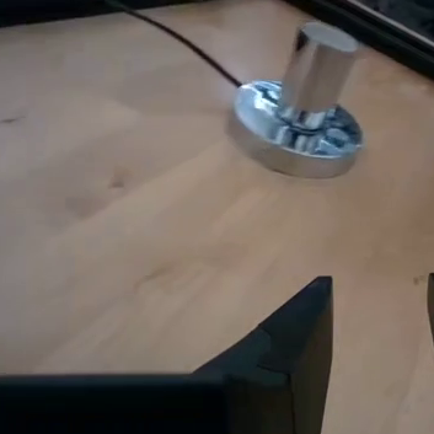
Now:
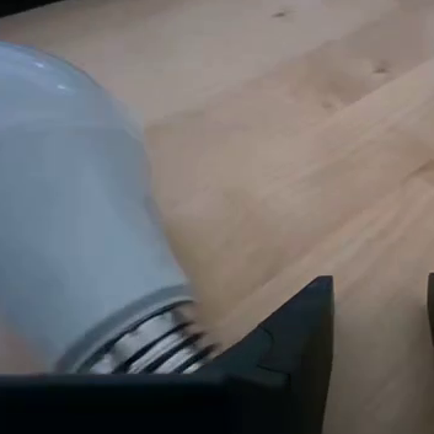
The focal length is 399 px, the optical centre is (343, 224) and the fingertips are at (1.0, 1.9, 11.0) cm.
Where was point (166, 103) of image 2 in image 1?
out of view
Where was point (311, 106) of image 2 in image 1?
[47, 221]
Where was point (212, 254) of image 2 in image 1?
out of view
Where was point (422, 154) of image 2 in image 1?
[154, 260]
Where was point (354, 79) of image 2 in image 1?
[91, 193]
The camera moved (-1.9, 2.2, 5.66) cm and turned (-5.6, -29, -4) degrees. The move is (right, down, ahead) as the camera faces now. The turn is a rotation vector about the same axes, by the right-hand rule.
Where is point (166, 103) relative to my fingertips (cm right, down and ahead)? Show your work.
Match in image 1: out of view, so can't triangulate
Estimated depth ≈ 17.1 cm
Right of the camera = (x − centre x) × depth ÷ focal length = (166 − 343) × 17.1 ÷ 399 = -7.6 cm
Down from the camera = (y − centre y) × depth ÷ focal length = (103 − 224) × 17.1 ÷ 399 = -5.2 cm
From the fingertips = (right, down, depth) − fingertips = (-7.6, -5.2, 17.1) − (1.0, 1.9, 11.0) = (-8.6, -7.1, 6.1) cm
Between the fingers? no
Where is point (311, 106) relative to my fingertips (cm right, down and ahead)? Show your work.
Match in image 1: (47, 221)
Lens distortion: small
Corrected for the turn = (47, 221) rotated by (5.6, 29, 4) degrees = (291, 175)
Parallax in y = 175 − 106 = 69 px
Pixels from centre = 175 − 224 = -49 px
Depth = (focal length × move down − pixels from centre × move ahead) ÷ parallax = (399 × 2.2 − (-49) × 5.66) ÷ 69 = (877.8 − (-277.34)) ÷ 69 = 1155.14 ÷ 69 = 16.7 cm
Right of the camera = (x − centre x) × depth ÷ focal length = (311 − 343) × 16.7 ÷ 399 = -1.3 cm
Down from the camera = (y − centre y) × depth ÷ focal length = (106 − 224) × 16.7 ÷ 399 = -4.9 cm
From the fingertips = (right, down, depth) − fingertips = (-1.3, -4.9, 16.7) − (1.0, 1.9, 11.0) = (-2.3, -6.8, 5.7) cm
Between the fingers? no
